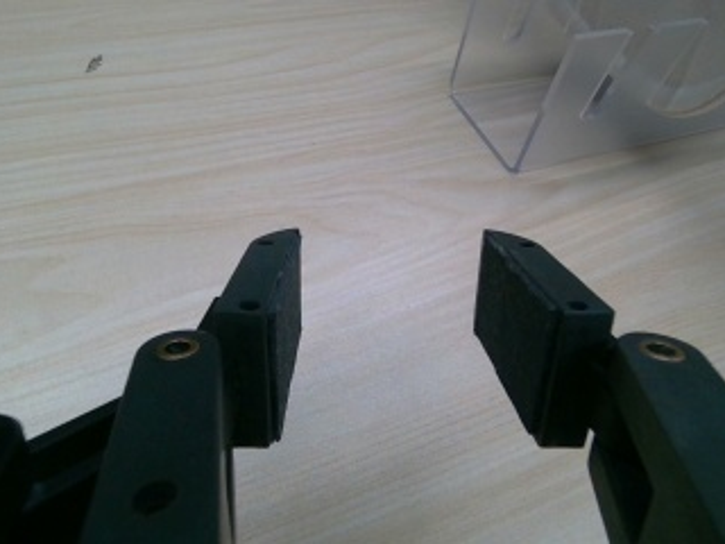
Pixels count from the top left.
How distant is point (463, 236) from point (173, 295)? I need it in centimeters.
11.6 centimeters

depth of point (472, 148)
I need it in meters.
0.239 meters

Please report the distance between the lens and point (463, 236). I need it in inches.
8.1 inches

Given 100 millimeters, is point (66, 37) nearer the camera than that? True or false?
false

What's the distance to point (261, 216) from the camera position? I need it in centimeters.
20.0 centimeters

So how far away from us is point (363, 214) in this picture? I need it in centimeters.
20.7 centimeters

